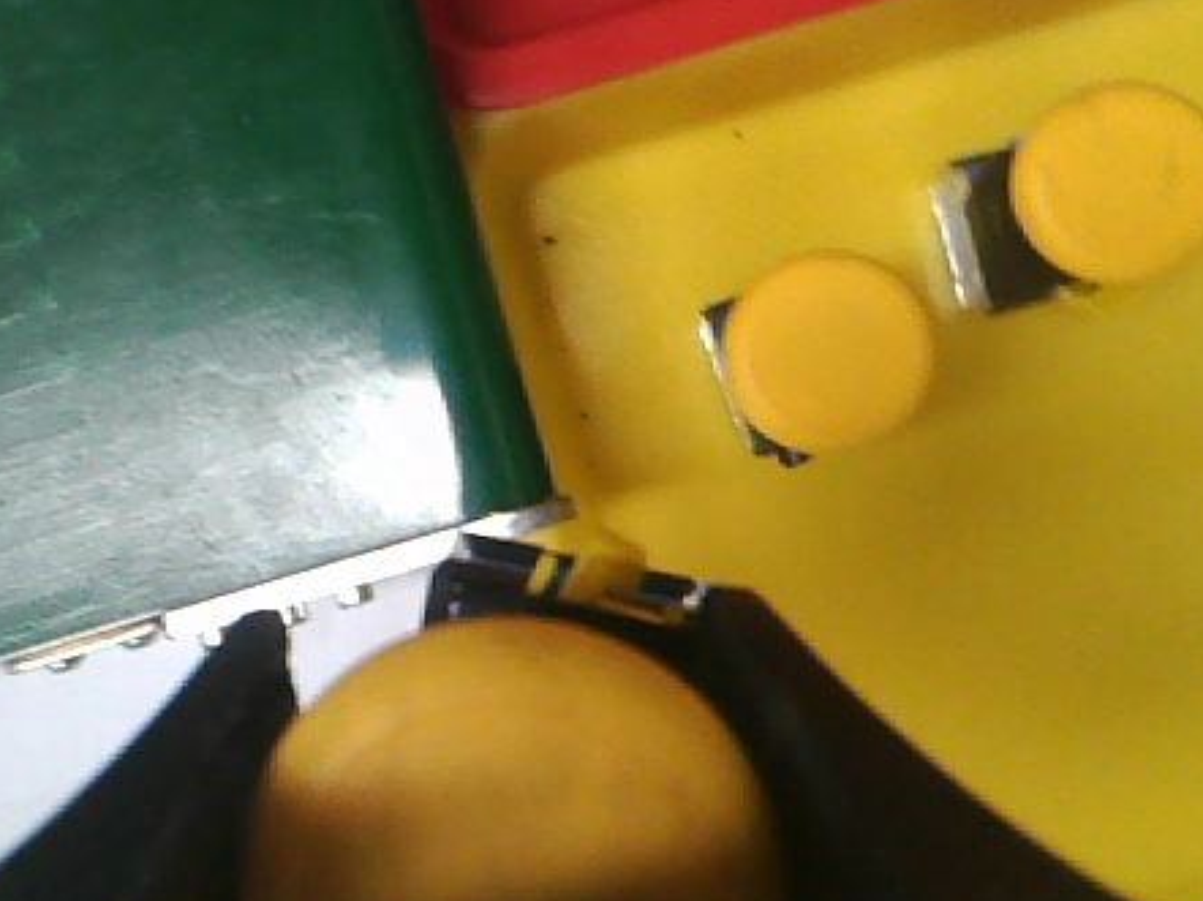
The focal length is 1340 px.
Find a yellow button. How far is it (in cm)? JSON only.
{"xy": [1119, 172], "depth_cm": 24.3}
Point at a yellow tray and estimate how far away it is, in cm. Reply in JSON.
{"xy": [1087, 575], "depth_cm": 31.1}
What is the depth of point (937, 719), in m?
0.312
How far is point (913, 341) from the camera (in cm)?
24.4
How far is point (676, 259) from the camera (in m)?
0.323
